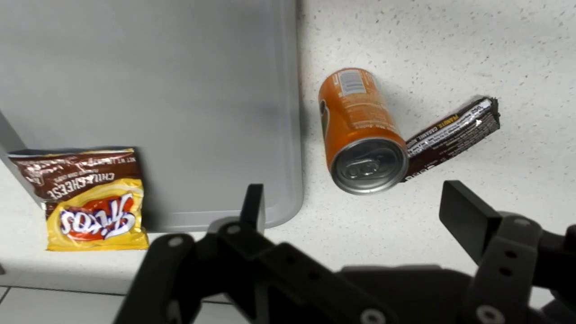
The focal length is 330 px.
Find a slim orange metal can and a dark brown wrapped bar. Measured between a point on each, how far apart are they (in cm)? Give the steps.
Slim orange metal can: pixel (356, 108), depth ~ 23.6 cm
Dark brown wrapped bar: pixel (454, 135), depth ~ 30.8 cm
Gap across the image ~ 10.7 cm
Depth gap = 30.8 - 23.6 = 7.2 cm
Straight-line distance = sqrt(gap across the image**2 + depth gap**2) = sqrt(10.7**2 + 7.2**2) = 12.9 cm
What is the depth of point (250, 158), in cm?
35.2
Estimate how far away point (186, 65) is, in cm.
28.4
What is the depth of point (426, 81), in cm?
29.8
